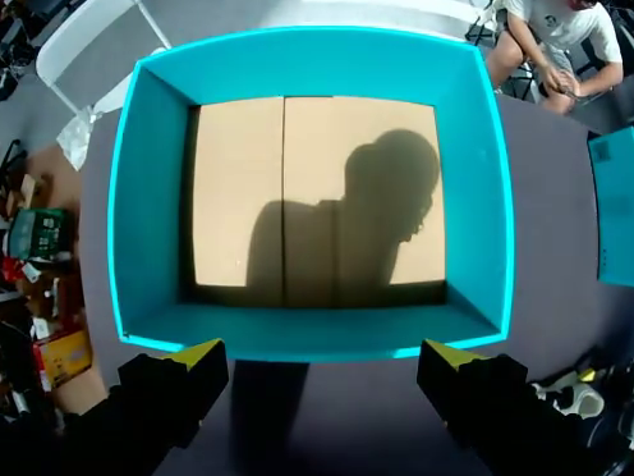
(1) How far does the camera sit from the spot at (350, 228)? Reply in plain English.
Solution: Relative to the camera, the spot at (350, 228) sits at a depth of 0.333m.
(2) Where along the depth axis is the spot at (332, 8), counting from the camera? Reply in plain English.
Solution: From the viewpoint of this photo, the spot at (332, 8) is 1.120m away.
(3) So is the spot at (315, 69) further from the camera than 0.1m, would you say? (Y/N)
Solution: Y
